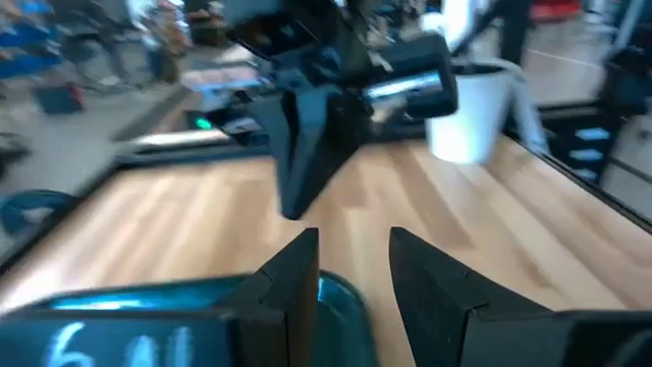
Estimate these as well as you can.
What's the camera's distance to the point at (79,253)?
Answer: About 41.0 centimetres
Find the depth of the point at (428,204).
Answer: About 43.5 centimetres
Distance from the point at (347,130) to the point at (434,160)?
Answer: About 36.3 centimetres
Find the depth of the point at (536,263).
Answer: About 32.7 centimetres
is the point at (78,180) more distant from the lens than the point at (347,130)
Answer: Yep
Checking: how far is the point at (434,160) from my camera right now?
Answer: About 54.2 centimetres
